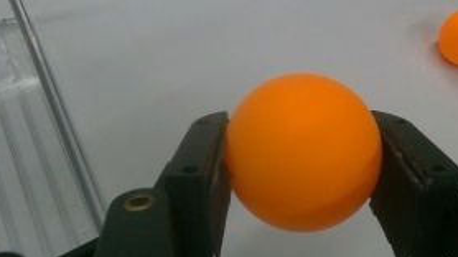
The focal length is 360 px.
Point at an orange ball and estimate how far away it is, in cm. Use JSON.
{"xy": [303, 152], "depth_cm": 7.1}
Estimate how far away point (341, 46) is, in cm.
24.5
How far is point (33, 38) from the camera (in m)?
0.201
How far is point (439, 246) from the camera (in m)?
0.073
